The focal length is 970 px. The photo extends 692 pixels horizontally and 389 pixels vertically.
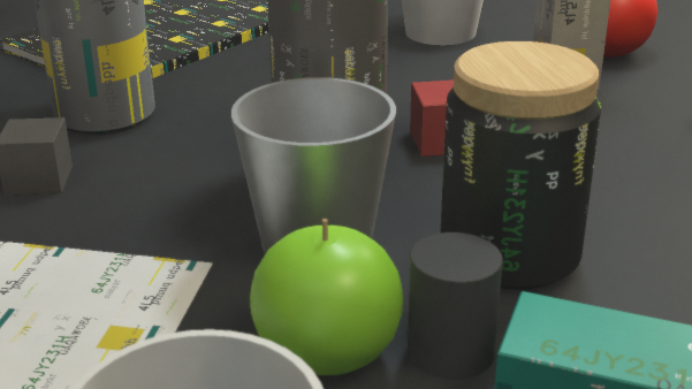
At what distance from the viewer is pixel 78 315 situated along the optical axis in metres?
0.497

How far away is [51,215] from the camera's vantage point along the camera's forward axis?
23.13 inches

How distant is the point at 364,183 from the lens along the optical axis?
19.77 inches

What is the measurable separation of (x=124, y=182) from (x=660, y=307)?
33.4cm

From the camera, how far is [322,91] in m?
0.551

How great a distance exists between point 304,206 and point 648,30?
408 mm

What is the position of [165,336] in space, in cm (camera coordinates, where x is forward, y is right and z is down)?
(32.2, -6.1, 4.8)

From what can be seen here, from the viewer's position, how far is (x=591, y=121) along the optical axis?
18.82 inches

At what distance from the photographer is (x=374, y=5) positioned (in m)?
0.562

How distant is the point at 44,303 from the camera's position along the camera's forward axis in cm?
50.7

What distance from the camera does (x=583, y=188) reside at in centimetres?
49.7

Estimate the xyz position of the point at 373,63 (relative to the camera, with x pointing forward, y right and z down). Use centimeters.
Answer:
(58.0, 1.6, -7.8)
